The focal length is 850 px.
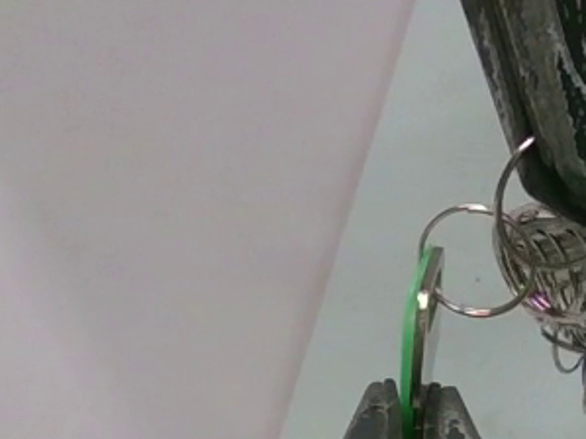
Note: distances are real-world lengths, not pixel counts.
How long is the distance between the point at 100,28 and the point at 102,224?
0.542ft

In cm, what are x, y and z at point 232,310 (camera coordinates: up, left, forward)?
(-8.4, 5.2, 78.2)

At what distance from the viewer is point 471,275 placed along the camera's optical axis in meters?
0.645

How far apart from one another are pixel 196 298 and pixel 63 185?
145 millimetres

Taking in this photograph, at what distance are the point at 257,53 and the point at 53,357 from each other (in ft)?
1.094

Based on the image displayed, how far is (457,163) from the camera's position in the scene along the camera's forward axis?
0.725 metres

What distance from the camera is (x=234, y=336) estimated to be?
77.8cm

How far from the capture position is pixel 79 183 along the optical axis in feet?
2.398

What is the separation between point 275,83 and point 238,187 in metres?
0.110

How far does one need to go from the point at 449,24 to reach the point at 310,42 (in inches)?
5.45

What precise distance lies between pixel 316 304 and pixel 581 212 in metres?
0.710

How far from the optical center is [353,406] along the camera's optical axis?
0.702 metres

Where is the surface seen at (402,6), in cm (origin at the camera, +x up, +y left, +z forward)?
(22.7, -12.1, 92.1)

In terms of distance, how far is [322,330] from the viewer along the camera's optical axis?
0.795 meters

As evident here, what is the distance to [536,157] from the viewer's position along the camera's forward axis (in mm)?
119

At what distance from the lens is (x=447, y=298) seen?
0.657m

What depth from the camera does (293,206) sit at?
82.5cm

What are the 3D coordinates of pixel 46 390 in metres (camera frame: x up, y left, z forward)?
(-0.137, 0.192, 0.695)
